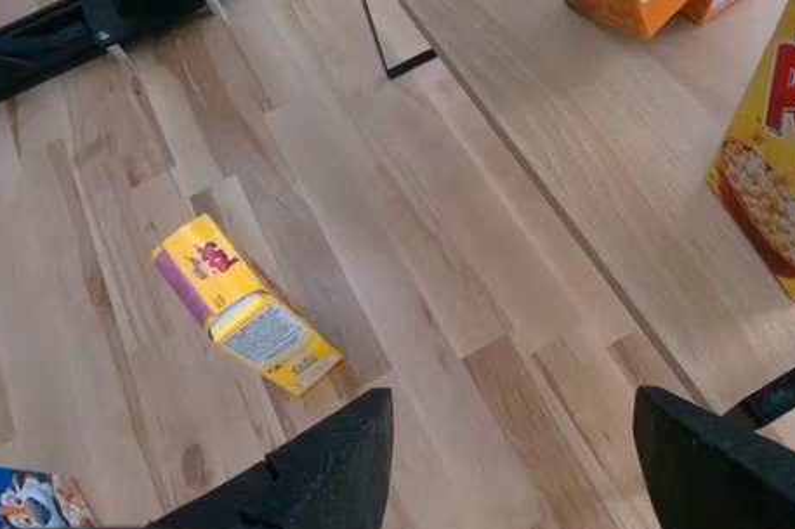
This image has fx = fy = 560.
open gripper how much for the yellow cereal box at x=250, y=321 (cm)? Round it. 4
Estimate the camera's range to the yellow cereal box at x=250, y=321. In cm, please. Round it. 30
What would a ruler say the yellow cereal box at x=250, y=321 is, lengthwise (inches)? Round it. 5
